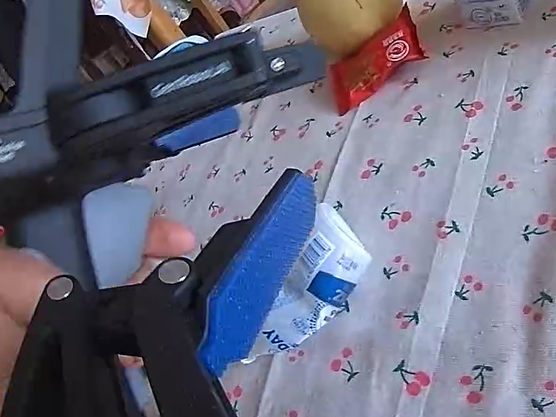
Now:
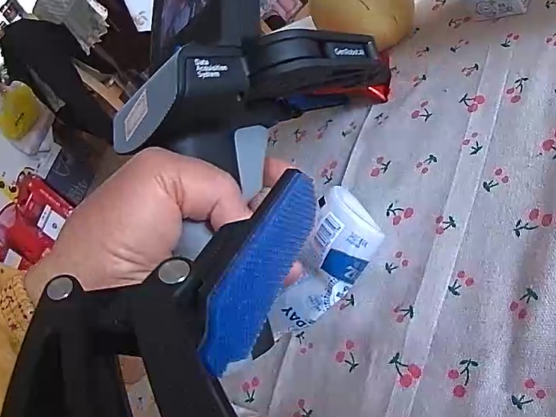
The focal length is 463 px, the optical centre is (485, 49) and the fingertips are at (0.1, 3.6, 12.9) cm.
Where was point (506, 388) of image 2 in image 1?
[526, 392]
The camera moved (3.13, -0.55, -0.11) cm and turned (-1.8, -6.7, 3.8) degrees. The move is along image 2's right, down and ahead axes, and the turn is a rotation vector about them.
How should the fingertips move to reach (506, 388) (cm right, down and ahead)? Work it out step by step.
In image 1: (526, 392)
Lens distortion: too large to triangulate
Estimated depth ≈ 13.8 cm
Right of the camera ≈ 0.8 cm
Down from the camera ≈ 12.6 cm
From the fingertips = (right, down, depth) − fingertips = (0.8, 12.6, 13.8) − (0.1, 3.6, 12.9) = (0.7, 9.0, 0.9) cm
Between the fingers? no
